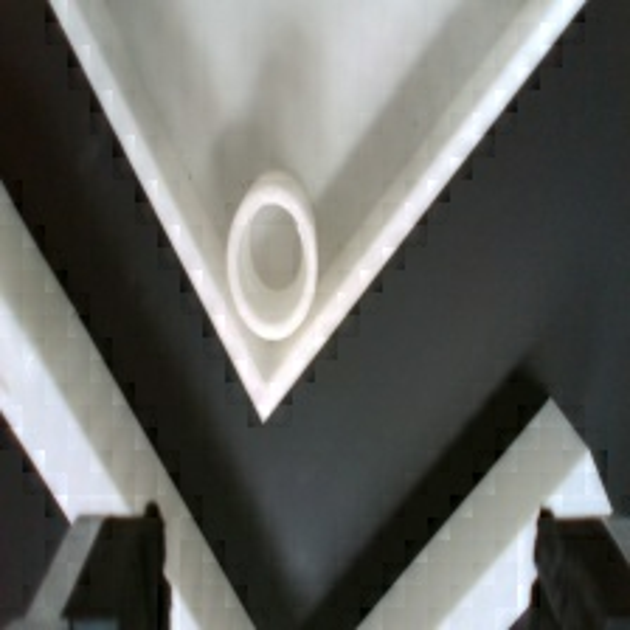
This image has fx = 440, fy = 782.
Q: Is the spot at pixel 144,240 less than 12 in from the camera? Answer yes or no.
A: Yes.
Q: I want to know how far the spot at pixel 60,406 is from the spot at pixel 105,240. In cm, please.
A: About 4.0 cm.
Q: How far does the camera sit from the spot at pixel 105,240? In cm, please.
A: About 18.2 cm.
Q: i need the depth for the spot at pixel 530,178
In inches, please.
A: About 7.3 in.
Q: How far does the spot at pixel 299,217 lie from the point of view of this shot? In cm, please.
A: About 15.6 cm.
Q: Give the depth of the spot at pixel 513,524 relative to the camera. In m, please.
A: About 0.184 m.
